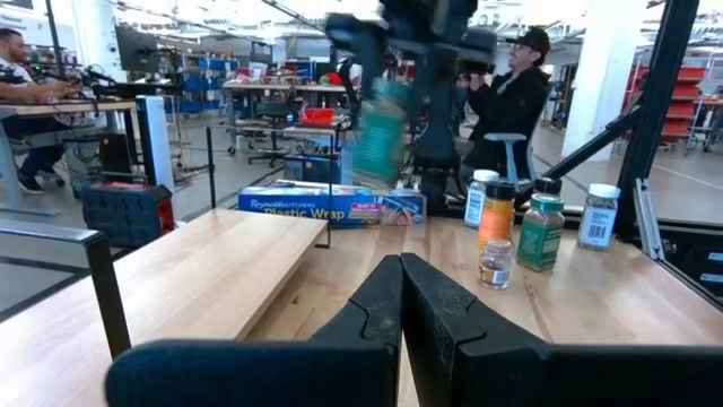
If someone looks at a mirrored copy of this photo, which side, right or left, should they search for the orange-filled bottle at (498,210)? Answer in JSON.
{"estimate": "left"}
Moving sideways, through which edge could the green-capped jar at (543,222) leave the frame only after the longer trip: right or left? Answer in JSON.
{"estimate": "left"}
